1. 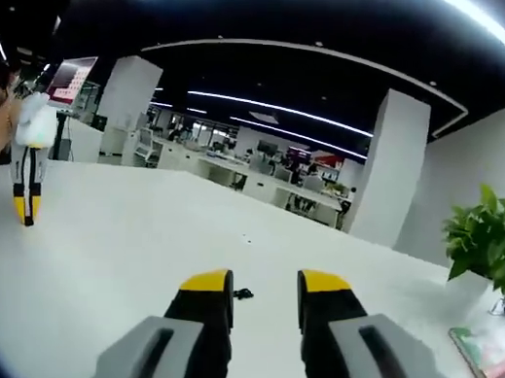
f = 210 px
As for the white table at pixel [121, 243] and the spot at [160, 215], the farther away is the spot at [160, 215].
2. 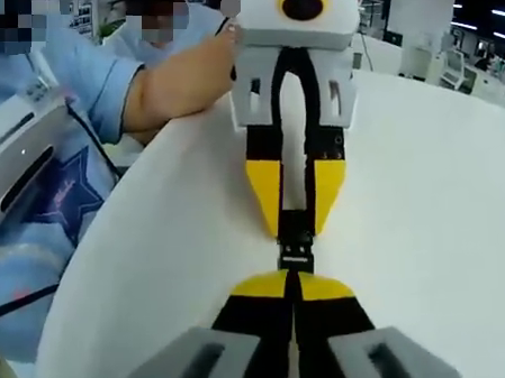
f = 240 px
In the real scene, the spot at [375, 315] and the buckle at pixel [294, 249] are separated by 0.2 feet, point to point.
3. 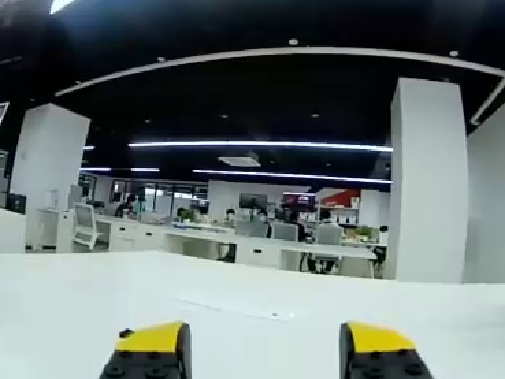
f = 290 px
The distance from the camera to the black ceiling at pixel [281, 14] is 6.9 feet.
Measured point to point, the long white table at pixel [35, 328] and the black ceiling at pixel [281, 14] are 8.3 feet apart.
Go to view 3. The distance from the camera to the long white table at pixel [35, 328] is 0.8 feet.
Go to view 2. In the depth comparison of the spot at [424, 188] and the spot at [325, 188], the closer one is the spot at [325, 188].
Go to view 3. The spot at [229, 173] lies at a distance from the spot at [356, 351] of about 14.8 feet.
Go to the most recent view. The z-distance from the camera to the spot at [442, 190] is 7.4 feet.
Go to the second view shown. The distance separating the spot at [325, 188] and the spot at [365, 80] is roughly 1.6 feet.
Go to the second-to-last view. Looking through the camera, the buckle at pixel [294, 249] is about 0.5 feet away.
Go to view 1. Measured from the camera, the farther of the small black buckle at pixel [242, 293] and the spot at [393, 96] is the spot at [393, 96].
